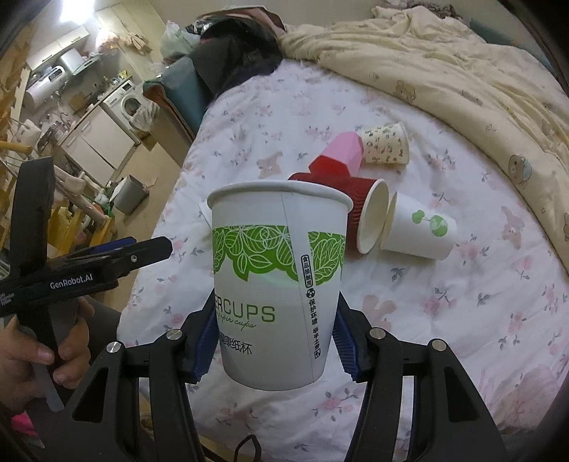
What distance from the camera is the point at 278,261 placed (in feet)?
0.253

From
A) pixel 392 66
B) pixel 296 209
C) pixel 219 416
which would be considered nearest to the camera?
pixel 296 209

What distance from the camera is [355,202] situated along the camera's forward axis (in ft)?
0.666

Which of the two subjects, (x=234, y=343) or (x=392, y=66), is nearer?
(x=234, y=343)

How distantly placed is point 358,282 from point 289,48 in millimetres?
914

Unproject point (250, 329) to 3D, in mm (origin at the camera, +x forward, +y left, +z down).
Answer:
(78, 9, 36)

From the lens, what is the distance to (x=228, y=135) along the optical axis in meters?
0.469

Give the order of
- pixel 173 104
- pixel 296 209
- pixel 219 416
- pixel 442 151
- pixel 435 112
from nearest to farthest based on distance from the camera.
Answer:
pixel 296 209 → pixel 219 416 → pixel 442 151 → pixel 435 112 → pixel 173 104

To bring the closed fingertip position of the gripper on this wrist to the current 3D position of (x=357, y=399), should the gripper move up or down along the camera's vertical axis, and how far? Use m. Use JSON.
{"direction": "down", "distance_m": 0.130}

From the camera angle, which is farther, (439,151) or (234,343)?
(439,151)

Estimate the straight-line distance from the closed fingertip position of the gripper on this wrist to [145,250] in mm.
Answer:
100

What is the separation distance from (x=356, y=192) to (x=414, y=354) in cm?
17.0

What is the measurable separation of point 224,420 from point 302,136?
18.68 inches

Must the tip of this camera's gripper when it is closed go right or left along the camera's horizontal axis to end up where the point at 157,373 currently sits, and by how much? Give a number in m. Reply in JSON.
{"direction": "left", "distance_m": 0.040}

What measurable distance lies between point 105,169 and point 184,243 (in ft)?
7.910

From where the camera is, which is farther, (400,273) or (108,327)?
(108,327)

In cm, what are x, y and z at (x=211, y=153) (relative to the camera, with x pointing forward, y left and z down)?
(44.6, 14.2, -18.3)

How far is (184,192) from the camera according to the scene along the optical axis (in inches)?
15.63

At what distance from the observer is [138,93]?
1.937 metres

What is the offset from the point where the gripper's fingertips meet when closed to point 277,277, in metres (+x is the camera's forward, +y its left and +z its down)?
(-0.052, 0.001, -0.022)

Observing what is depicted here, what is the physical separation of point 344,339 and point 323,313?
1.5 centimetres

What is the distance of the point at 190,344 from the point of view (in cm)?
7.3

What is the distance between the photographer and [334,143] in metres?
0.290

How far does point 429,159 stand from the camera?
276 millimetres

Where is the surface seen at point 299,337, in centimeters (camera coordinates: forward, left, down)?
(8.0, -0.9, 4.0)

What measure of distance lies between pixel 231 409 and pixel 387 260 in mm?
254

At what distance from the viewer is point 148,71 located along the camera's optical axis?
1.928 meters
